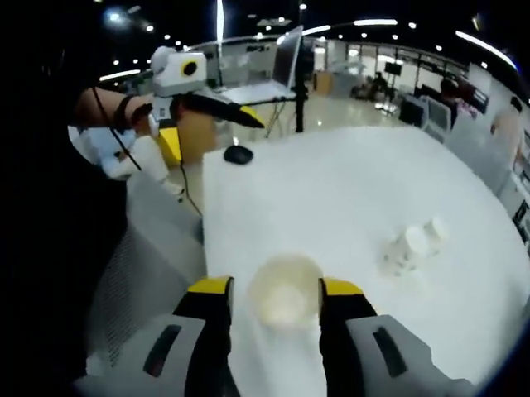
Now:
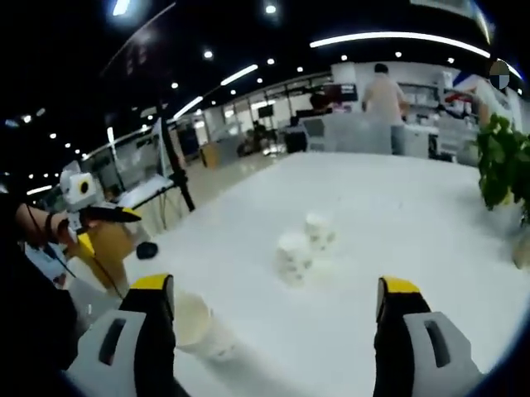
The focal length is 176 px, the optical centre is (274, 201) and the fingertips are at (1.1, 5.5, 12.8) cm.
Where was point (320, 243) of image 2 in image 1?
[429, 252]
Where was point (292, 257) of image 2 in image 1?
[410, 256]
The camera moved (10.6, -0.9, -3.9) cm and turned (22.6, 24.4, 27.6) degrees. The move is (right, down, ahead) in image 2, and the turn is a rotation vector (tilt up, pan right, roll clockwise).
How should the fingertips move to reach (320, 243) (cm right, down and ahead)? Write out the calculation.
Same point in image 1: (429, 252)
Lens distortion: too large to triangulate
Depth by eye ≈ 30.6 cm
Right of the camera ≈ 8.5 cm
Down from the camera ≈ 7.6 cm
Offset = (right, down, depth) − fingertips = (8.5, 7.6, 30.6) − (1.1, 5.5, 12.8) = (7.4, 2.1, 17.8) cm
Between the fingers? no
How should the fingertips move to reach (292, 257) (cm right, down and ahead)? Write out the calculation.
Same point in image 1: (410, 256)
Lens distortion: too large to triangulate
Depth by eye ≈ 25.7 cm
Right of the camera ≈ 2.8 cm
Down from the camera ≈ 8.5 cm
Offset = (right, down, depth) − fingertips = (2.8, 8.5, 25.7) − (1.1, 5.5, 12.8) = (1.7, 3.0, 12.9) cm
Between the fingers? no
